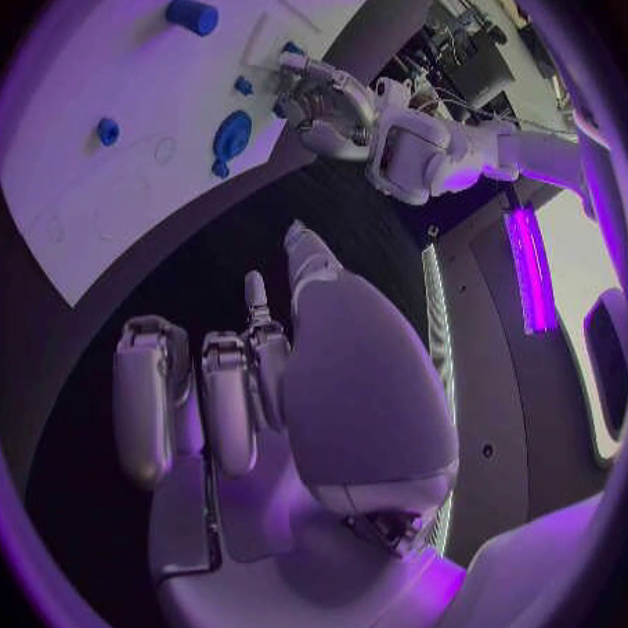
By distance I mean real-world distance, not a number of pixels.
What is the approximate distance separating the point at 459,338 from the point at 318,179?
1.742 meters

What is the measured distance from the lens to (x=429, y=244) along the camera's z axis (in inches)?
103.56

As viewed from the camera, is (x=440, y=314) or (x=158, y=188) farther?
(x=440, y=314)

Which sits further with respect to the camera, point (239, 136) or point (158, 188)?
point (239, 136)

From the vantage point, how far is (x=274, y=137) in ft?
0.953

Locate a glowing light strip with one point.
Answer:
(529, 266)

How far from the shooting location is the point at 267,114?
0.218 meters

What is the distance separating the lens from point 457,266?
1945mm

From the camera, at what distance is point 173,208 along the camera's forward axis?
0.187 meters

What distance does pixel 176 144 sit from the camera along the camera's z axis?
0.411 ft

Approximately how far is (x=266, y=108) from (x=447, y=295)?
2.331m

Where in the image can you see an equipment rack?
(457, 44)

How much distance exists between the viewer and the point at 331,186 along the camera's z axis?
1.488 m

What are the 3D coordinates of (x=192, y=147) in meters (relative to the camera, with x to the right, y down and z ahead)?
(-0.133, -0.149, 0.149)

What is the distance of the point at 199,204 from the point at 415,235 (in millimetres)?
3114

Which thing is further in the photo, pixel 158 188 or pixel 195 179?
pixel 195 179

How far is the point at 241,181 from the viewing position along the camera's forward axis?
12.80 inches

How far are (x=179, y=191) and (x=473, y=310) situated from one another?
86.56 inches

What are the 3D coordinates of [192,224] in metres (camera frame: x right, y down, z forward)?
(-0.210, -0.126, 0.270)
